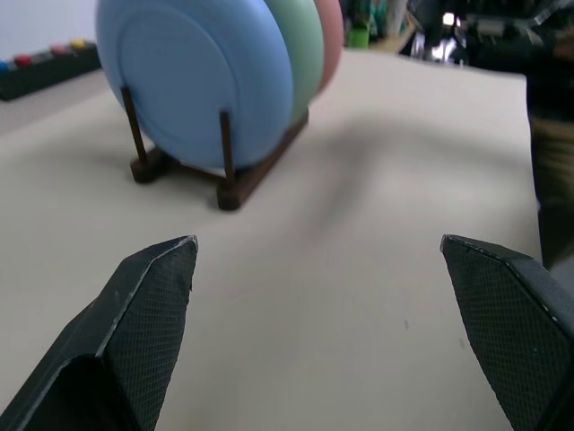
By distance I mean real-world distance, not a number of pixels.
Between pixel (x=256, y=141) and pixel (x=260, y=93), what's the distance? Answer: 4.4 cm
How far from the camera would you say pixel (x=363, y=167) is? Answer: 39.9 cm
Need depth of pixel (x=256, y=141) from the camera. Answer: 30.3 cm
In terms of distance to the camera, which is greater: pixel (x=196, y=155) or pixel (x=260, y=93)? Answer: pixel (x=196, y=155)
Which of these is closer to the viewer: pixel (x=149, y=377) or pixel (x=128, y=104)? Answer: pixel (x=149, y=377)
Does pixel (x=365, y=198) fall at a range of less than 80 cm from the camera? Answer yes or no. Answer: yes
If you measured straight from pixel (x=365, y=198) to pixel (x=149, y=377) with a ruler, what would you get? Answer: 31.0 cm
